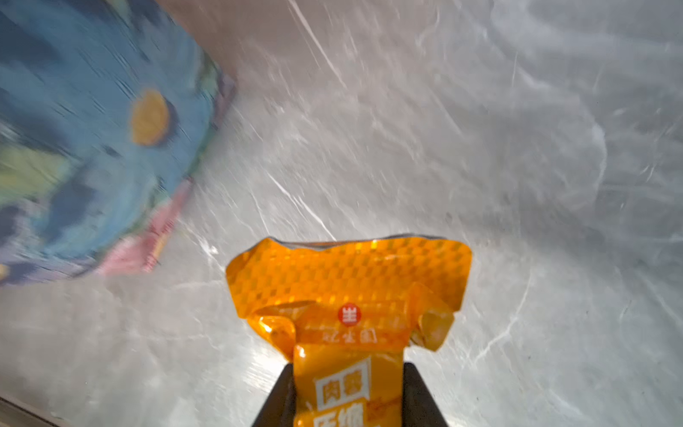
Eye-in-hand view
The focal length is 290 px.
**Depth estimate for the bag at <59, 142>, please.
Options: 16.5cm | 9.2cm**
16.5cm

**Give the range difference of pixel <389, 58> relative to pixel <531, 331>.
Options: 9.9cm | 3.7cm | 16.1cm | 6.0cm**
6.0cm

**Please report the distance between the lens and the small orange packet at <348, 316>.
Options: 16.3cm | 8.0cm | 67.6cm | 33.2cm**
8.0cm

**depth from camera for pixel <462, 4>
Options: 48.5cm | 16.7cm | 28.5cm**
28.5cm

